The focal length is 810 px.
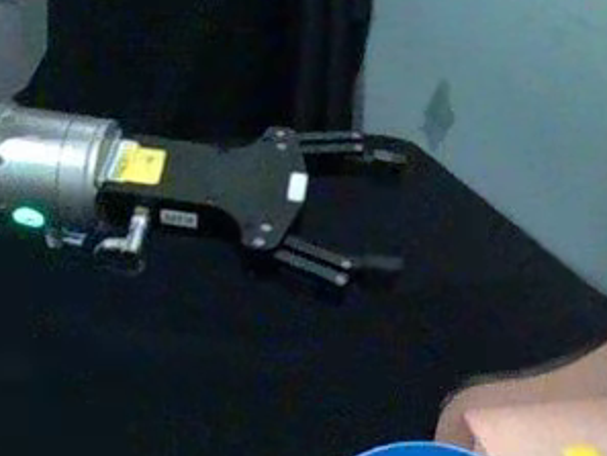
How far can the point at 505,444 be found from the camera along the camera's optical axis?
12.19 inches

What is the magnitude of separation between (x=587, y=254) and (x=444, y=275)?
0.392 ft

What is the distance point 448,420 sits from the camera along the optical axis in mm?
329

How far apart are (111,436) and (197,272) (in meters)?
0.193

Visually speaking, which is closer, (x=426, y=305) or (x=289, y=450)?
(x=289, y=450)

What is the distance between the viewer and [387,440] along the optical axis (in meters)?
0.439

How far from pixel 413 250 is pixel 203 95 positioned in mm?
449

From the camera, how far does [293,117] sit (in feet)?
3.479

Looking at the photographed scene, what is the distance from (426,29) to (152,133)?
356 mm

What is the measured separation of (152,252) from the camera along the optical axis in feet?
2.088

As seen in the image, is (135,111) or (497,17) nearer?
(497,17)

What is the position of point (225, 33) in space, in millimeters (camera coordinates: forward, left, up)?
(1000, 90, 230)

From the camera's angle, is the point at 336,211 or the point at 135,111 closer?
the point at 336,211

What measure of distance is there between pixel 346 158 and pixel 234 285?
188 millimetres

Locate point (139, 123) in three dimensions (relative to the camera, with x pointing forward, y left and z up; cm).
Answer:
(100.7, 19.4, 12.3)

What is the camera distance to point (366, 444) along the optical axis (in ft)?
1.433

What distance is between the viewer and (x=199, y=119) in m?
1.028

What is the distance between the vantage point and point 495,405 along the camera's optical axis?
330 mm

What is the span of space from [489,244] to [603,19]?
20.2cm

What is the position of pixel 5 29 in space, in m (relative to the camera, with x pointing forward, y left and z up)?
(0.349, 0.120, 0.080)

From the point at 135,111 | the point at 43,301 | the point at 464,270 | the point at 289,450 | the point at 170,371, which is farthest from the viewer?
the point at 135,111

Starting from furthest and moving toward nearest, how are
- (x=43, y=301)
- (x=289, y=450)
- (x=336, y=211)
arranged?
(x=336, y=211) → (x=43, y=301) → (x=289, y=450)

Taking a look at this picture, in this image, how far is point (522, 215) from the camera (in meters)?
0.726
